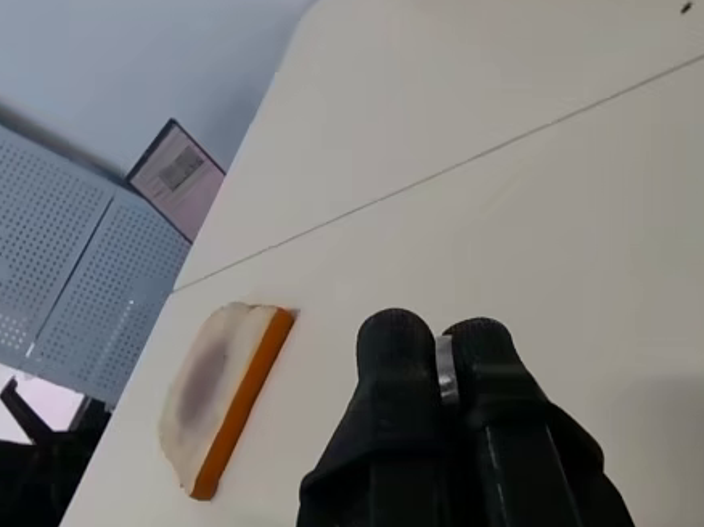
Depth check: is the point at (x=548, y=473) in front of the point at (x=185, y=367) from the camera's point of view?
Yes.
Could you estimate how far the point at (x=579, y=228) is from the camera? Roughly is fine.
19 cm.
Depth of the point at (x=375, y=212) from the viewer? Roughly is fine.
33 cm.
